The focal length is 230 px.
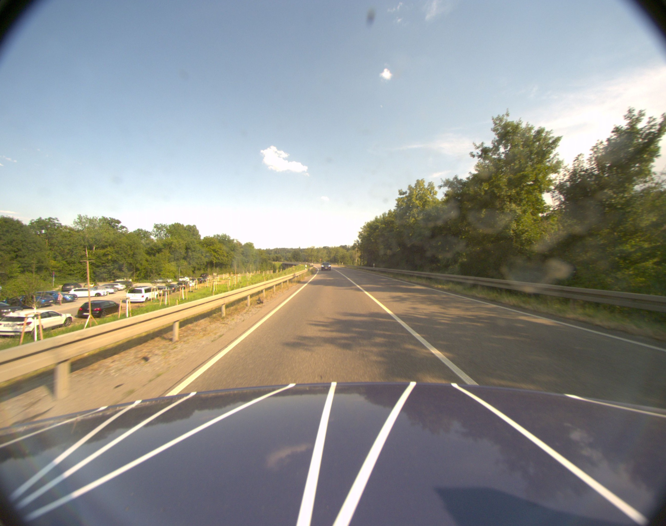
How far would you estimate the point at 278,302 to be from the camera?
10.4m

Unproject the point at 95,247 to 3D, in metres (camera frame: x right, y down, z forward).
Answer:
(-65.35, -4.92, 63.97)

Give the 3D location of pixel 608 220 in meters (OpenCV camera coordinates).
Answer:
(9.92, -1.64, 8.46)

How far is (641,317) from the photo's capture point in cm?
479

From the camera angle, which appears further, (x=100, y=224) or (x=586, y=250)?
(x=100, y=224)

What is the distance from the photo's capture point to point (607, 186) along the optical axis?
795 centimetres

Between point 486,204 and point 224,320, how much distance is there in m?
12.2

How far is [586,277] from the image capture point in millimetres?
8531

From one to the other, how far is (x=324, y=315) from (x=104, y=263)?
3107 inches

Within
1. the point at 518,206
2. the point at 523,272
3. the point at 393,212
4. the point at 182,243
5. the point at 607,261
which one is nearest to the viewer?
the point at 607,261

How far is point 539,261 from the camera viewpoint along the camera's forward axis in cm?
1078

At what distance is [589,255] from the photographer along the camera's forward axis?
344 inches

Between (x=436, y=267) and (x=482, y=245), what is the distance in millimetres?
6340

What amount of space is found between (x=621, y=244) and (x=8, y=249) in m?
59.9

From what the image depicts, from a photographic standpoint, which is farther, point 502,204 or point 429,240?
point 429,240

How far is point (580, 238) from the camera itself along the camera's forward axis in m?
9.03

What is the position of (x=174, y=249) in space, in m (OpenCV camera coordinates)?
(-50.95, -5.02, 74.53)

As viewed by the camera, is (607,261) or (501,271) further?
(501,271)

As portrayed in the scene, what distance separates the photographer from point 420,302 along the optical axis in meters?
9.48

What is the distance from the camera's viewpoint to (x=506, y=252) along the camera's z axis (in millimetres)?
12320

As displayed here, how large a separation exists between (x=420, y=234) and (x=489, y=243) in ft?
23.7

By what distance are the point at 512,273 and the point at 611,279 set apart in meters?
3.88

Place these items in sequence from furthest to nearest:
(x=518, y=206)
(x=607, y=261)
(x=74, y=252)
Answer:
1. (x=74, y=252)
2. (x=518, y=206)
3. (x=607, y=261)
